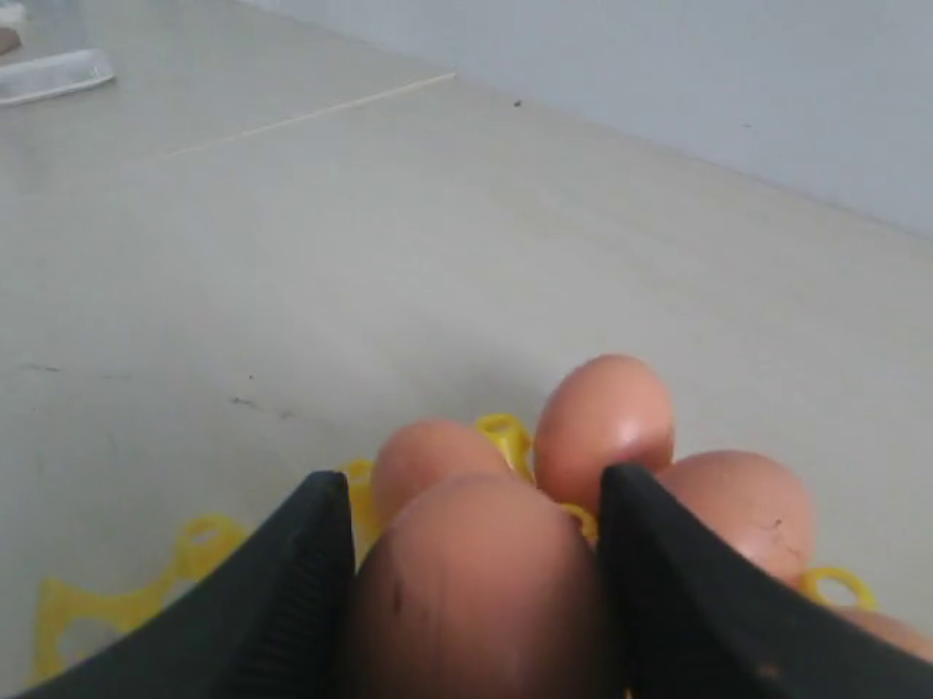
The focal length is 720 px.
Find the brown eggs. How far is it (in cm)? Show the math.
Position in the image: (604, 415)
Edges: (535, 473), (667, 389)
Size in the image = √((667 - 535)² + (473 - 389)²) = 156 px
Actual size ≈ 4.9 cm
Depth = focal length · actual size / size in the image = 720 · 4.9 / 156 = 22.6 cm
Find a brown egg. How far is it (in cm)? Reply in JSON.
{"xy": [474, 597], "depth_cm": 9.0}
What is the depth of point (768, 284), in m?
0.372
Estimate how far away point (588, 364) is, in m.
0.230
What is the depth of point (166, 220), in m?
0.504
